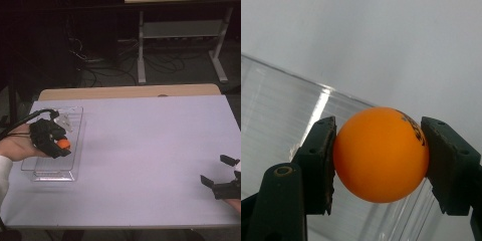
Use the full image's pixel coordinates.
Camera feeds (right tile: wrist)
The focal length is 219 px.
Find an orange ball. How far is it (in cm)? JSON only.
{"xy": [379, 154], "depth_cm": 6.9}
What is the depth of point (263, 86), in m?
0.260
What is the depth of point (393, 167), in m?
0.069
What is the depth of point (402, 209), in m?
0.232
